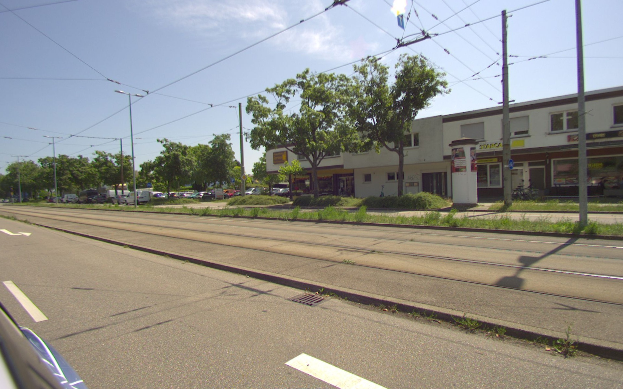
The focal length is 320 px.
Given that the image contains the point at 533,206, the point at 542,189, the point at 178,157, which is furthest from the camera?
the point at 178,157

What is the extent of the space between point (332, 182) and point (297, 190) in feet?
31.6

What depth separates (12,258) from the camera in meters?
8.26

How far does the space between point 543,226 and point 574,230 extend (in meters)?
0.86

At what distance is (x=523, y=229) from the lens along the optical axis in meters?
9.06

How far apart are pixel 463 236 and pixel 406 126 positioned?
757 inches

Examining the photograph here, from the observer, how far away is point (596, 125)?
68.3 feet

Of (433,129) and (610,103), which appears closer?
(610,103)

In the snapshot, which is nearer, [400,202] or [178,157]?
[400,202]

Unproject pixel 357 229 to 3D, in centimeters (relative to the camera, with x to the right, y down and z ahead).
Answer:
(182, 126, 1164)

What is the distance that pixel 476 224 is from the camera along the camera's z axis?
10083mm

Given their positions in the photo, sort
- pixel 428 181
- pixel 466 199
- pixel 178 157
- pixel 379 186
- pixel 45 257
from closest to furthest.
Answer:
1. pixel 45 257
2. pixel 466 199
3. pixel 428 181
4. pixel 379 186
5. pixel 178 157

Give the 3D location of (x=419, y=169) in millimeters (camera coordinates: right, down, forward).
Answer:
(10541, -2187, 30334)

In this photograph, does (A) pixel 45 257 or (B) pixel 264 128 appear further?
(B) pixel 264 128

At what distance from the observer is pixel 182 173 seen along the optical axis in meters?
45.7

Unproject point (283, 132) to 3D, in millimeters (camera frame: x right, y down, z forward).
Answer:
(-1944, -4855, 26559)

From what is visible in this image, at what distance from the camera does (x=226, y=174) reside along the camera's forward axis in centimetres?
4802

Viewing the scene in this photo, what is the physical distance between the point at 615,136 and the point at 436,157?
11.0m

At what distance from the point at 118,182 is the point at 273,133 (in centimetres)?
4387

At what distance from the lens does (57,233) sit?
14.4 meters

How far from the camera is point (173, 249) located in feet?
29.1

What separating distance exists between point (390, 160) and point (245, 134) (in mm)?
13398

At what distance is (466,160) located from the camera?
19514 mm
